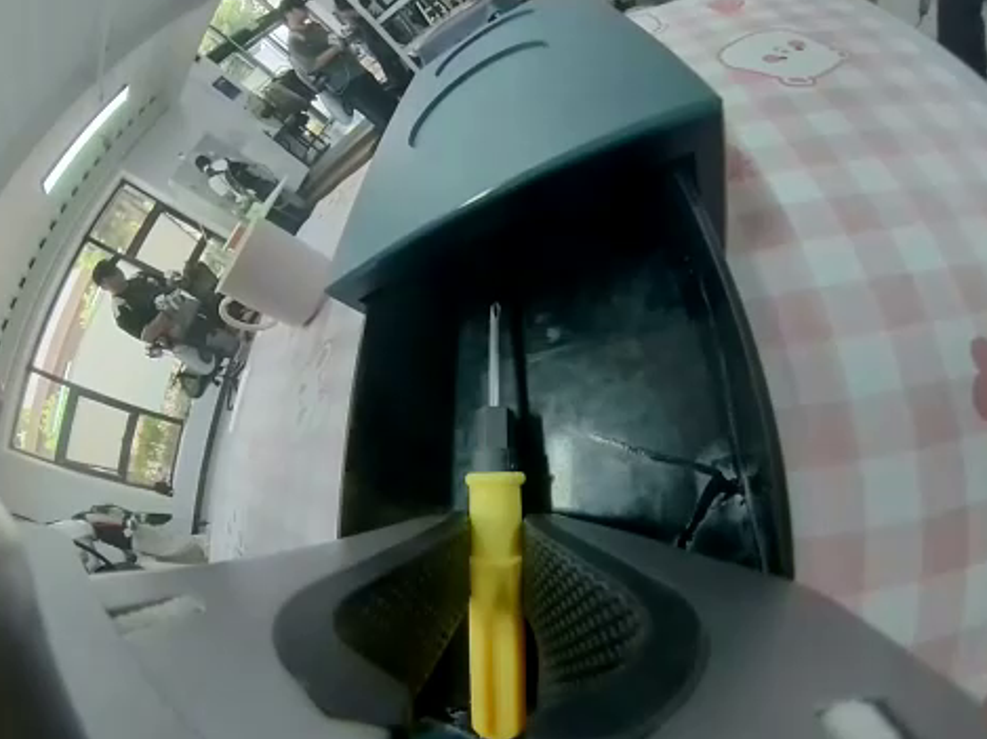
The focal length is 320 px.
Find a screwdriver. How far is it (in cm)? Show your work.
Location: (493, 481)
Edges: (470, 522), (521, 521)
Apparent span = √((521 - 470)² + (522 - 521)²) = 51 px
Actual span ≈ 1.7 cm
Distance = focal length × actual span / apparent span = 320 × 1.7 / 51 = 10.7 cm
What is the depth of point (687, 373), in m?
0.091
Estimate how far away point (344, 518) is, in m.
0.104
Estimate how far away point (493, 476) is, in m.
0.101
